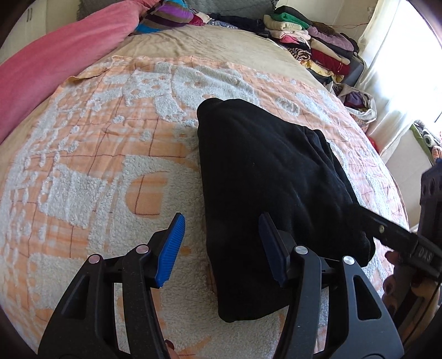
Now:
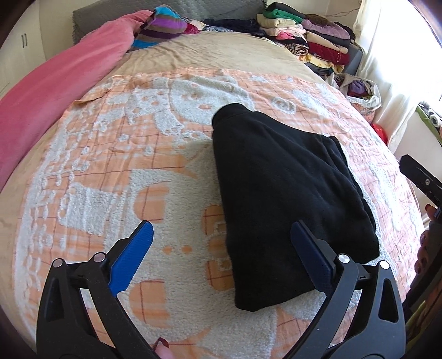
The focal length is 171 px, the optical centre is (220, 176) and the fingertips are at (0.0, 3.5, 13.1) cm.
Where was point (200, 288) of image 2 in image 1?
[200, 295]
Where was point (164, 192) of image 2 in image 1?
[161, 184]
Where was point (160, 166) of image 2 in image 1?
[159, 153]
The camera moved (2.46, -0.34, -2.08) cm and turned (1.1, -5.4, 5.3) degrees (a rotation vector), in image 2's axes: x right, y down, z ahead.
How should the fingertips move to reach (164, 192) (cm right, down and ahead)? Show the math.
Match in image 1: (161, 184)
Lens distortion: small
Corrected for the turn = (161, 184) rotated by (-1.1, 5.4, -5.3) degrees = (180, 192)
Shift in x = 180 − 164 = 16 px
Pixels from centre = 180 − 220 = -40 px
Depth = (focal length × move right − pixels from centre × move ahead) ÷ shift = (171 × 2.46 − (-40) × (-2.08)) ÷ 16 = (420.66 − 83.2) ÷ 16 = 337.46 ÷ 16 = 21.1 cm
Right of the camera ≈ -7.2 cm
Down from the camera ≈ 2.1 cm
Offset = (right, down, depth) − fingertips = (-7.2, 2.1, 21.1) − (0.0, 3.5, 13.1) = (-7.2, -1.4, 8.0) cm
Between the fingers? no
